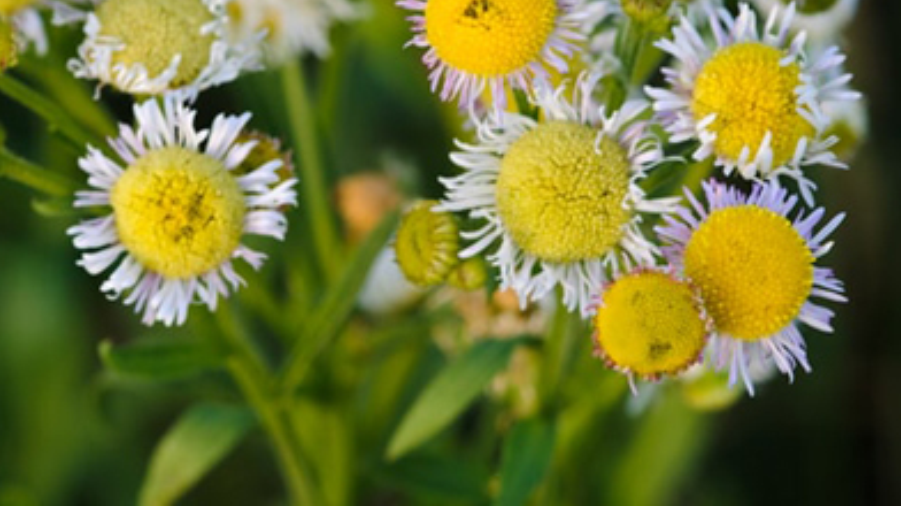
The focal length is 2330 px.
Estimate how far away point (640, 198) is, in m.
0.148
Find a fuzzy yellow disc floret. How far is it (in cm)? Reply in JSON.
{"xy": [178, 212], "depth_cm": 15.1}
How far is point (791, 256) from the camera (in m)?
0.147
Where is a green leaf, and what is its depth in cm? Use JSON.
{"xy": [451, 394], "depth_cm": 16.3}
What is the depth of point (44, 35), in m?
0.165
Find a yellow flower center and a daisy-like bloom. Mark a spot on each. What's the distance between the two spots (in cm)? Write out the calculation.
Yellow flower center: at (564, 192), depth ≈ 14.9 cm
Daisy-like bloom: at (557, 194), depth ≈ 14.9 cm
Offset in the image plane ≈ 0.0 cm
Depth offset = 14.9 - 14.9 = 0.0 cm
Straight-line distance = sqrt(offset in the image plane^2 + depth offset^2) = sqrt(0.0^2 + 0.0^2) = 0.0 cm
